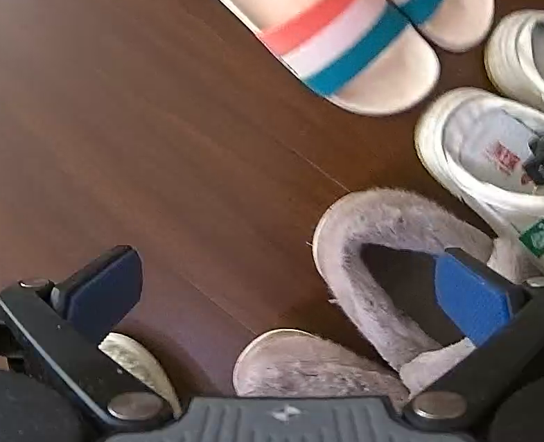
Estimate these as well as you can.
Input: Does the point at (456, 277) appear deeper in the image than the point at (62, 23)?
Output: no
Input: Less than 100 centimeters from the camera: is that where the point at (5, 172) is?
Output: yes
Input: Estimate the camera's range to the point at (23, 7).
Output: 44.0 centimeters
